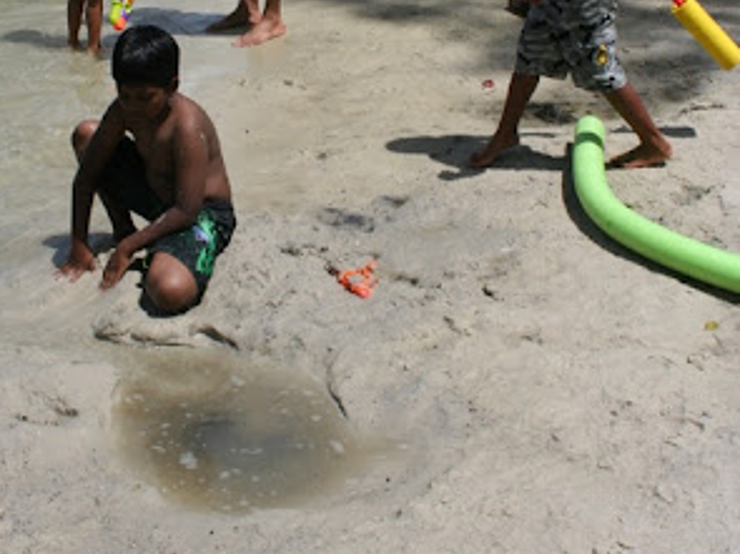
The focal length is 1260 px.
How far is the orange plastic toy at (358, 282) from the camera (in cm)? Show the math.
Edge pixels: (336, 280), (376, 280)
Real span ~ 13.0 cm
Span in pixels = 376 - 336 = 40 px
Distance = focal length * real span / span in pixels = 1260 * 13.0 / 40 = 409.5 cm
